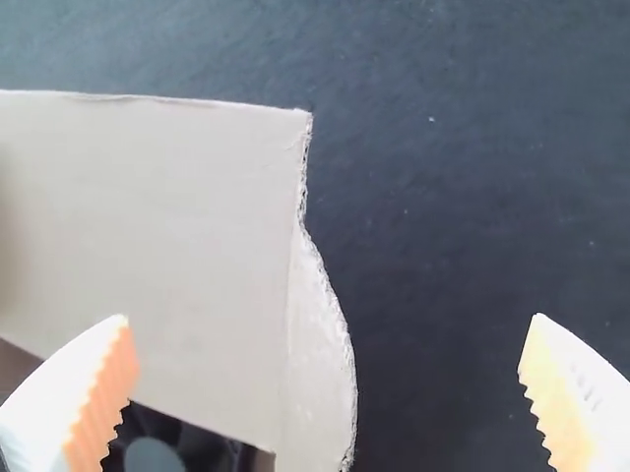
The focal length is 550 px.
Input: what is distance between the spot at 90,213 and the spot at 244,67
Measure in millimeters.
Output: Straight line: 173 millimeters.
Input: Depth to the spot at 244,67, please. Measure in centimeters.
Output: Roughly 32.1 centimeters from the viewpoint.
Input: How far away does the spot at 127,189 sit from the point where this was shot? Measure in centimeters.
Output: It's about 17.8 centimeters away.
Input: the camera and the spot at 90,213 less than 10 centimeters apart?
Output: Nope.
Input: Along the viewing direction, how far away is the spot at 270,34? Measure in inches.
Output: That's 12.6 inches.
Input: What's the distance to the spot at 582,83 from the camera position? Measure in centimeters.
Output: About 27.8 centimeters from the camera.
